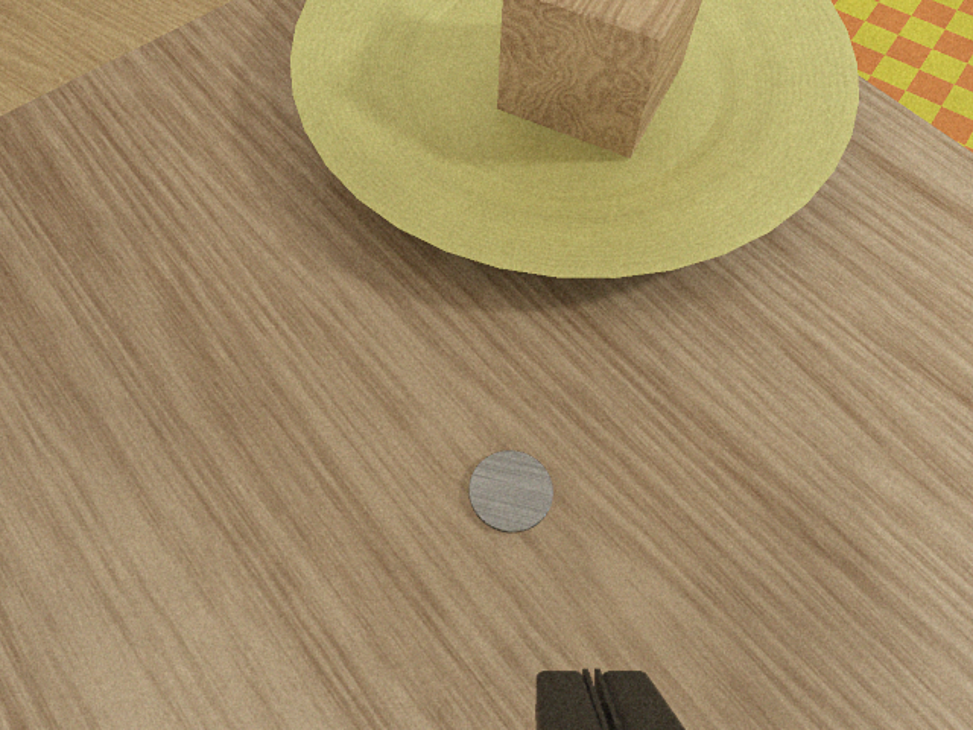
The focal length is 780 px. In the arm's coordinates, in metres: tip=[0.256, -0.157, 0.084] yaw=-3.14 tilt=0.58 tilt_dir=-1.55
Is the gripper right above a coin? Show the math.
Coin: pixel (511, 491)
Going straight down, the gripper lands at: (546, 721)
Offset right in the image: about -0.007 m
Offset up in the image: about 0.055 m
Image right, in the arm's axes = (cos(yaw), sin(yaw)) = (cos(-3.14), sin(-3.14)) = (-1.000, -0.002)
Image up, in the arm's axes = (-sin(yaw), cos(yaw)) = (0.002, -1.000)
Move = offset right * image right + offset up * image up = -0.007 * (-1.000, -0.002) + 0.055 * (0.002, -1.000) = (0.007, -0.055) m
New position = tip + move = (0.256, -0.157) + (0.007, -0.055) = (0.263, -0.212) m
Length of the move = sqrt(0.007^2 + (-0.055)^2) = 0.055 m
Lined up (within 0.02 m)? 0.055 >= 0.02, so no
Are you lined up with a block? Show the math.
Block: pixel (592, 64)
Going straight down, the gripper lands at: (546, 721)
Offset right in the image: about 0.019 m
Offset up in the image: about 0.175 m
Image right, in the arm's axes = (cos(yaw), sin(yaw)) = (cos(-3.14), sin(-3.14)) = (-1.000, -0.002)
Image up, in the arm's axes = (-sin(yaw), cos(yaw)) = (0.002, -1.000)
Move = offset right * image right + offset up * image up = 0.019 * (-1.000, -0.002) + 0.175 * (0.002, -1.000) = (-0.019, -0.175) m
New position = tip + move = (0.256, -0.157) + (-0.019, -0.175) = (0.237, -0.332) m
Length of the move = sqrt((-0.019)^2 + (-0.175)^2) = 0.176 m
Lined up (within 0.02 m)? 0.176 >= 0.02, so no
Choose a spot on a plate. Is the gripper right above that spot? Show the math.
Plate: pixel (557, 190)
Going straight down, the gripper lands at: (546, 721)
Offset right in the image: about 0.010 m
Offset up in the image: about 0.154 m
Image right, in the arm's axes = (cos(yaw), sin(yaw)) = (cos(-3.14), sin(-3.14)) = (-1.000, -0.002)
Image up, in the arm's axes = (-sin(yaw), cos(yaw)) = (0.002, -1.000)
Move = offset right * image right + offset up * image up = 0.010 * (-1.000, -0.002) + 0.154 * (0.002, -1.000) = (-0.010, -0.154) m
New position = tip + move = (0.256, -0.157) + (-0.010, -0.154) = (0.246, -0.311) m
Length of the move = sqrt((-0.010)^2 + (-0.154)^2) = 0.154 m
Lined up (within 0.02 m)? 0.154 >= 0.02, so no
